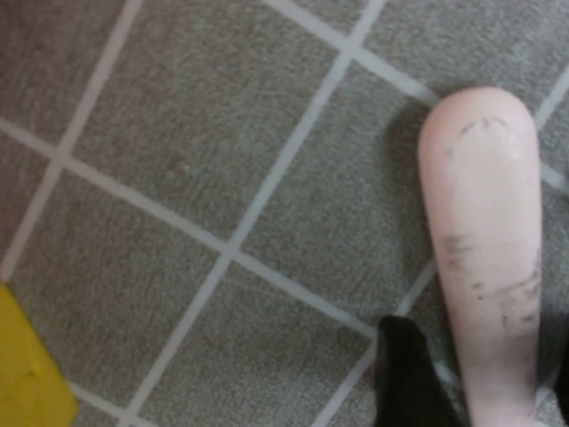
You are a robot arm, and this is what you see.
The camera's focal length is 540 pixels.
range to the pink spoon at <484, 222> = 0.106 m
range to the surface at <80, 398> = 0.136 m
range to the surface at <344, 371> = 0.131 m
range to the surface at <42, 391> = 0.118 m
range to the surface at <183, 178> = 0.120 m
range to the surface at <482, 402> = 0.120 m
